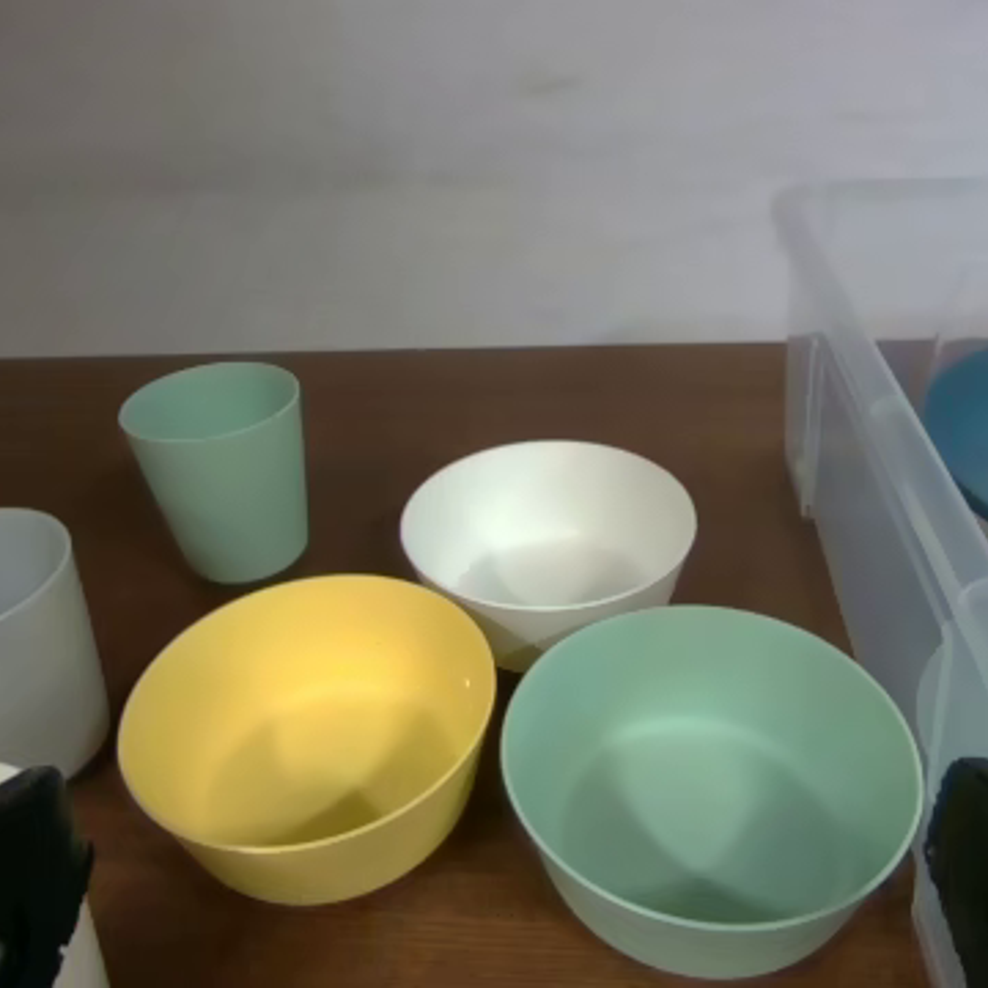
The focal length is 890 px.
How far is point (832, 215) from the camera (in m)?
0.420
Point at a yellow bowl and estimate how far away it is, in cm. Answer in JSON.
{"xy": [308, 728], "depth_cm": 31.1}
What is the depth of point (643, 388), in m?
0.565
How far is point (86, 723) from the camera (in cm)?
31.8
